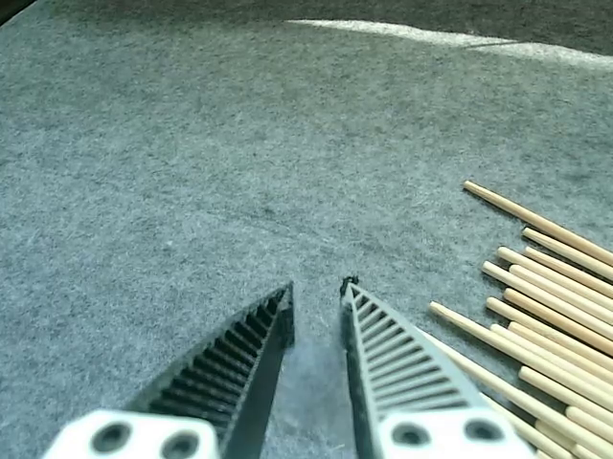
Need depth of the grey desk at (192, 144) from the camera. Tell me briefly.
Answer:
Its depth is about 293 millimetres.
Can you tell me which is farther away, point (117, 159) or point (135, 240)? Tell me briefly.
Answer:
Point (117, 159) lies farther out.
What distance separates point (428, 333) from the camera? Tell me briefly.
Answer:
About 201 millimetres.
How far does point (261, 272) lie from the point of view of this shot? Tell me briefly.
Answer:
It's roughly 229 millimetres from the lens.
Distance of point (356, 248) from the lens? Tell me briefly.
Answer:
Its depth is about 232 millimetres.
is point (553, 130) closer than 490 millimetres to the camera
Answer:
yes
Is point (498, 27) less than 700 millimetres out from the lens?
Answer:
yes
